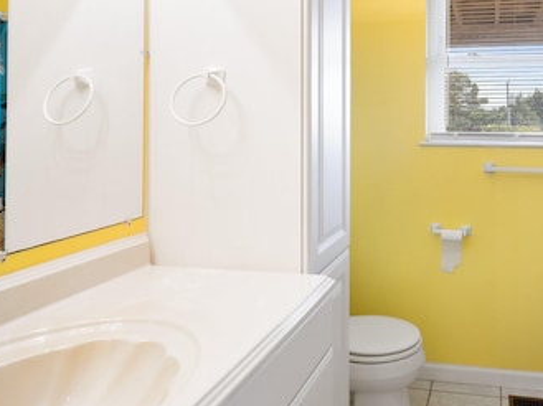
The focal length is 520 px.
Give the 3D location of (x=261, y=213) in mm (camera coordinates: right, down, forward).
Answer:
(-21, 24, 1461)

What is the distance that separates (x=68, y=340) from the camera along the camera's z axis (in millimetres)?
1091

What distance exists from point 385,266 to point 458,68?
1059mm

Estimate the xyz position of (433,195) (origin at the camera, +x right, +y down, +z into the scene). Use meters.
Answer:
(0.80, -0.04, 2.49)

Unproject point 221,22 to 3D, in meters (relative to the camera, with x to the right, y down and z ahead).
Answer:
(-0.13, -0.50, 1.43)

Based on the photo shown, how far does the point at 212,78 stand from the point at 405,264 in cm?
156

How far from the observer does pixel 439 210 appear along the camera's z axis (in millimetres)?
2493

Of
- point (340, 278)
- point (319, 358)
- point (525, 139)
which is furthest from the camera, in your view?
point (525, 139)

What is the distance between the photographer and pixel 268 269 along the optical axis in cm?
147

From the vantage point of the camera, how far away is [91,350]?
1086 millimetres

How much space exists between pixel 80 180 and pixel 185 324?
0.50 metres

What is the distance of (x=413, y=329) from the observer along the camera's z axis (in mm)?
2206

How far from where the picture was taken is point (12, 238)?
3.97 ft

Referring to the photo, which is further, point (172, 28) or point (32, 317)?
point (172, 28)

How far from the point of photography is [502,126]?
2.40 meters

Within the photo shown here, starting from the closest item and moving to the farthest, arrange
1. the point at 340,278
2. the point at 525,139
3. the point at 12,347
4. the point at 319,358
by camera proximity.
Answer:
the point at 12,347 → the point at 319,358 → the point at 340,278 → the point at 525,139

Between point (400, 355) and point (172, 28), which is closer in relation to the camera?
point (172, 28)

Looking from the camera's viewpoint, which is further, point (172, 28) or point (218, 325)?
point (172, 28)

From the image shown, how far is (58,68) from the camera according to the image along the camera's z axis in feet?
4.21

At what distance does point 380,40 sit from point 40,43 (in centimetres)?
170

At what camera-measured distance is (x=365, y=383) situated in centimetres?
204

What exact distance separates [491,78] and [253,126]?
153 cm

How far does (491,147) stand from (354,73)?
77cm
